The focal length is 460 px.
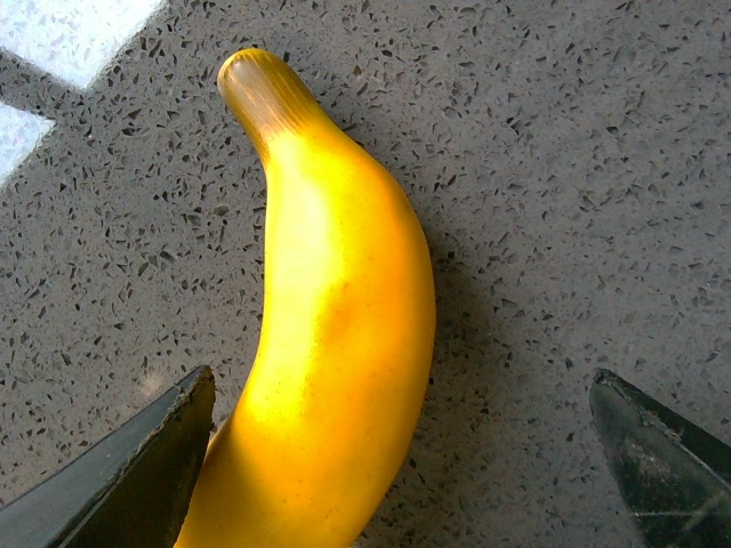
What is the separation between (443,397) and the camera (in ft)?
0.40

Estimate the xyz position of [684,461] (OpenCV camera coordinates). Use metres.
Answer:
(0.052, 0.030, 0.073)

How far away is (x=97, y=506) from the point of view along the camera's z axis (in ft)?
0.20

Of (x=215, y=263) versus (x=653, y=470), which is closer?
(x=653, y=470)

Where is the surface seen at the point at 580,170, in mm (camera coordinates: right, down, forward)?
(56, -28, 118)

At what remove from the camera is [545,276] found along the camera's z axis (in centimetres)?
12.0

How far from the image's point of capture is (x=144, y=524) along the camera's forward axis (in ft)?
0.24

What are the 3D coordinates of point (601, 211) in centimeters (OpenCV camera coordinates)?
(6.2, -1.8, 11.8)

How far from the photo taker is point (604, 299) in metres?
0.12

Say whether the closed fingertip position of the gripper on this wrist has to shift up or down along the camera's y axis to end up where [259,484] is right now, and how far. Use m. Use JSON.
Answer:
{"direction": "down", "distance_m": 0.018}

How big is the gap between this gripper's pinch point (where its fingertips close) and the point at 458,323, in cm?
2.9

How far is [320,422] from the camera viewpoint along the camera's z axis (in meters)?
0.09

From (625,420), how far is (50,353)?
0.14 meters

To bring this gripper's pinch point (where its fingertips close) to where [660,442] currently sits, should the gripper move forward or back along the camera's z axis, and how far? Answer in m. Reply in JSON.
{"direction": "back", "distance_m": 0.022}

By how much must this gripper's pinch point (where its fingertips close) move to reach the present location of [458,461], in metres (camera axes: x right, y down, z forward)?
(0.018, 0.027, 0.024)

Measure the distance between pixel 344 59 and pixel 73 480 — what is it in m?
0.11

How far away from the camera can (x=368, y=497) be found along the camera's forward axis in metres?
0.09

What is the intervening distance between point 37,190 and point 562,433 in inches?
6.17

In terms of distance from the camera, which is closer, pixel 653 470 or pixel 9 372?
pixel 653 470

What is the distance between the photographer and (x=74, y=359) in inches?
4.91

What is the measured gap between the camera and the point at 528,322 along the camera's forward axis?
0.12m

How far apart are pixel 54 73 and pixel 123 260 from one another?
0.05 m

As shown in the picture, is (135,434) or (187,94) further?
(187,94)

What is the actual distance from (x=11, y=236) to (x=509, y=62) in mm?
140

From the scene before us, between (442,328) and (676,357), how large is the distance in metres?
0.06
